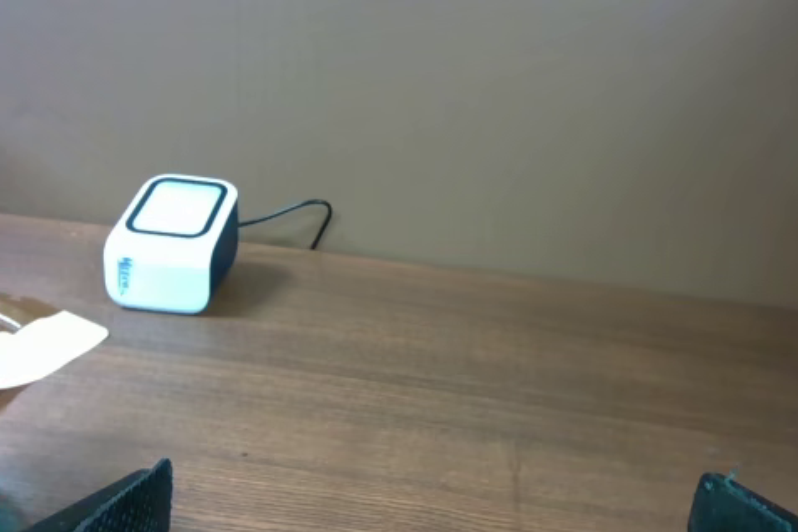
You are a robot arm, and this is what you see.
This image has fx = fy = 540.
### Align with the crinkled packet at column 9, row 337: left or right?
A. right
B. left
B

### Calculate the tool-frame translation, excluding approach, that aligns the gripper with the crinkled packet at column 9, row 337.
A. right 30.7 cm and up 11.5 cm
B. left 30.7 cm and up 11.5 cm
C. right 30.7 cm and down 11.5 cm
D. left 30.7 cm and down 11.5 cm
D

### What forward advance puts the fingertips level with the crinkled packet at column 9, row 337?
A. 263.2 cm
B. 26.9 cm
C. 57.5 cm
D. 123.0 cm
B

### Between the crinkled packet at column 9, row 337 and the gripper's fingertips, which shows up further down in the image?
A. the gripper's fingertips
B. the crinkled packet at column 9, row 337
A

